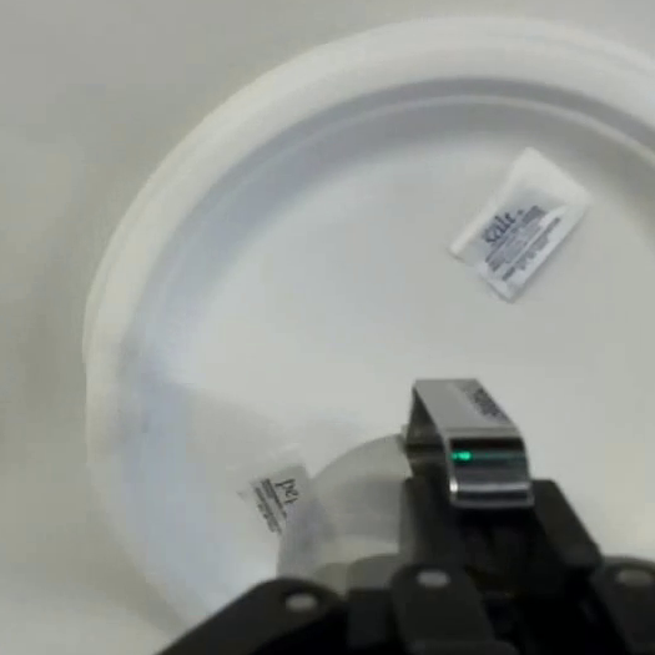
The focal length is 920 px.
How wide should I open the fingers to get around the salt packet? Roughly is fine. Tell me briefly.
Approximately 1in.
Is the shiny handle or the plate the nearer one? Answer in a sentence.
The shiny handle is closer to the camera.
